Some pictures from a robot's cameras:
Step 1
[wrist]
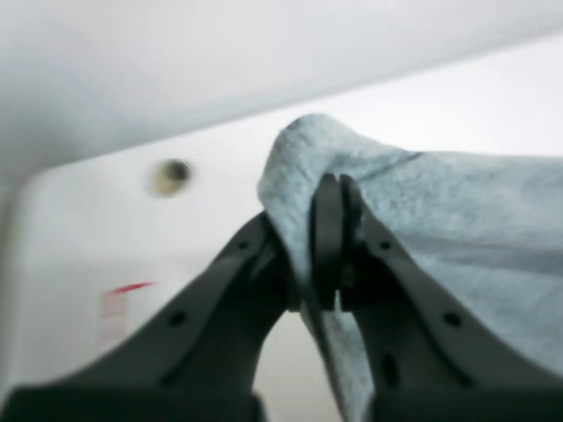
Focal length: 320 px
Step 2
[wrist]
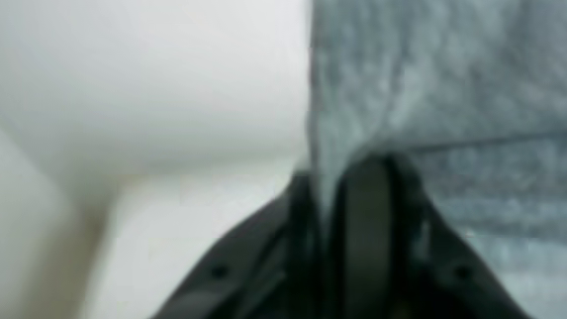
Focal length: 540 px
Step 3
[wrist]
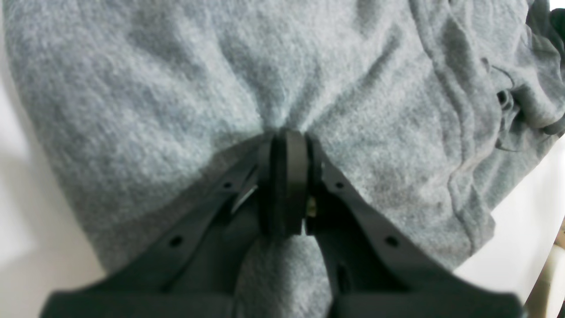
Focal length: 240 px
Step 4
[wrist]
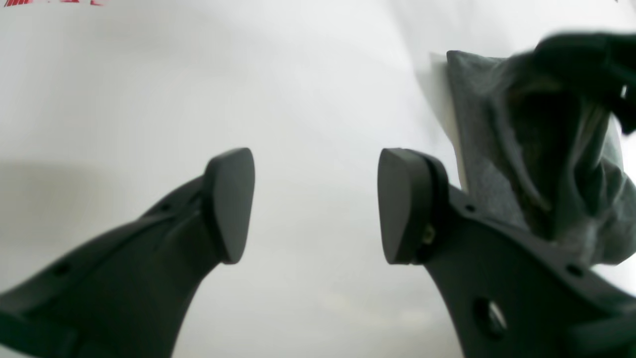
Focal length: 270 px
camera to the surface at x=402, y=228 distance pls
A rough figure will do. around 8cm
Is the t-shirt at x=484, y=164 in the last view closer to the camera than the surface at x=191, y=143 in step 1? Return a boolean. true
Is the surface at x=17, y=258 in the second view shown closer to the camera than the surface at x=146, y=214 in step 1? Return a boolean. false
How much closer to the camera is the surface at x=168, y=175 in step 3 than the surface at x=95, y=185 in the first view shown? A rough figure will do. 40cm
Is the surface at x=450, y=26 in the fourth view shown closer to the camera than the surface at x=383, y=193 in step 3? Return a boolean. false
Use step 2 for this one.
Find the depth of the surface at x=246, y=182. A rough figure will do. around 65cm
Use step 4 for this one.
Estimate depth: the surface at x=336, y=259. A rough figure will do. around 21cm
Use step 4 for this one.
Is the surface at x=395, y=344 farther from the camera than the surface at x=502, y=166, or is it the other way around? the surface at x=502, y=166
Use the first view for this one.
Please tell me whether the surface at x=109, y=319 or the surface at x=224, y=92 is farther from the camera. the surface at x=224, y=92
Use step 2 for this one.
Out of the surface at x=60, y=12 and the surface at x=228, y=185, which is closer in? the surface at x=60, y=12
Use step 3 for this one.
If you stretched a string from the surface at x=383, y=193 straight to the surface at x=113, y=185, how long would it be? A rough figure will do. around 13cm
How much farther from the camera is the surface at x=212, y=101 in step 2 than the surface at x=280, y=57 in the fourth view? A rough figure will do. 37cm
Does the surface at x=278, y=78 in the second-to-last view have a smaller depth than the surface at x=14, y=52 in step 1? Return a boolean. true
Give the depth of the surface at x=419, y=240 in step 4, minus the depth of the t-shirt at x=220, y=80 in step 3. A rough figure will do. -3cm
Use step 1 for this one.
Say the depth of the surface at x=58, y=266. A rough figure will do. around 43cm
